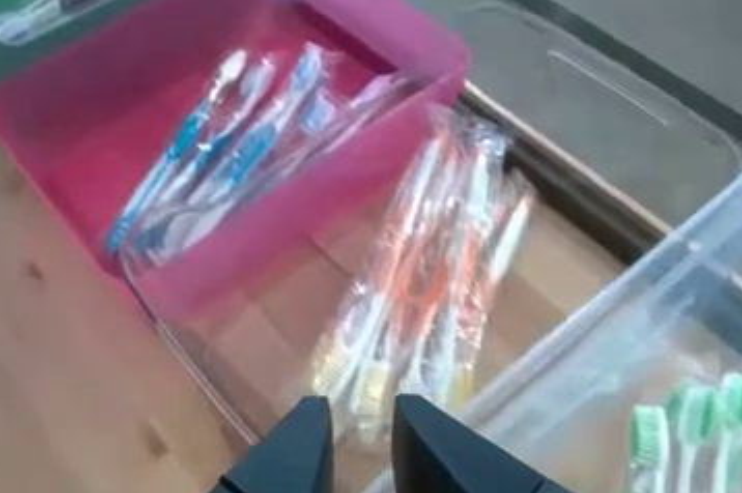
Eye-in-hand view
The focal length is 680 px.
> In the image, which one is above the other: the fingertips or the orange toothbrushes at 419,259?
the orange toothbrushes at 419,259
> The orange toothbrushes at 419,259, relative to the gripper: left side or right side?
right
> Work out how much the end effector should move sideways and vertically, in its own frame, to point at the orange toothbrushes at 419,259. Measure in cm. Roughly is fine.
5 cm right, then 4 cm down
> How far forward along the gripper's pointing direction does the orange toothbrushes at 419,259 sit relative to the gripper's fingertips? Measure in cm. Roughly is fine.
26 cm
